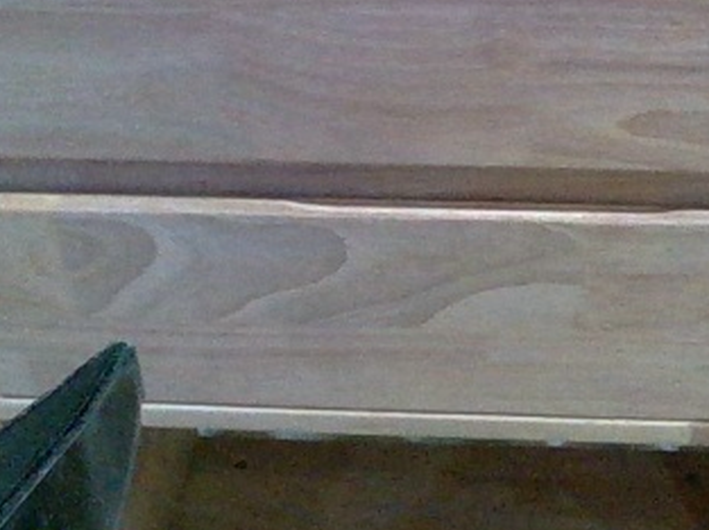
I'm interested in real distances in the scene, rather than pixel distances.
Next, the distance between point 100,82 and point 671,295. Roughly is fine. Tell me briefly. Answer: Straight line: 29 cm.
What's the range from the camera to point 671,295? Roughly is fine. Tell me briefly. Answer: 45 cm from the camera.
Which lies at the greater depth: point 100,82 or point 112,295? Answer in a sentence. Answer: It's point 112,295.
Ranking point 470,392 and point 624,243 by distance from the camera, which comes out farther? Answer in a sentence. Answer: Point 470,392 lies farther out.
Could you estimate how far point 454,245 is from the camera? Roughly is fine. Tell me briefly. Answer: Estimated at 44 cm.
Find the distance between point 44,209 and the camera. Roughly is fine. Tell me briefly. Answer: Looks like 46 cm.
